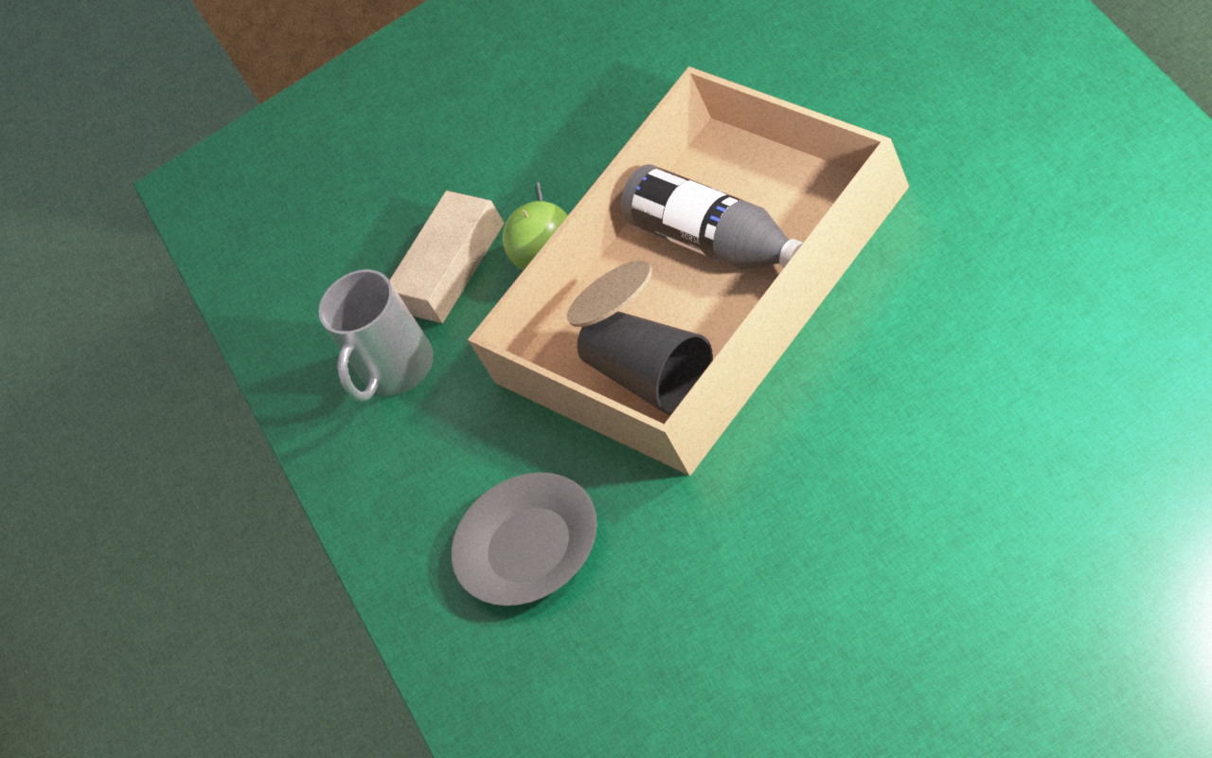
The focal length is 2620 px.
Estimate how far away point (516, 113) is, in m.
2.873
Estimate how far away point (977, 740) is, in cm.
224.0
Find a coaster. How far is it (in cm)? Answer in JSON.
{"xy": [609, 293], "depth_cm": 257.3}
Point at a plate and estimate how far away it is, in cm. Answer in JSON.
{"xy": [524, 538], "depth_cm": 252.4}
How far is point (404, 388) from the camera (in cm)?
268.7
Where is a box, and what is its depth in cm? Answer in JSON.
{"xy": [446, 255], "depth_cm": 272.7}
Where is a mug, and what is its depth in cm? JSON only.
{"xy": [374, 335], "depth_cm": 262.0}
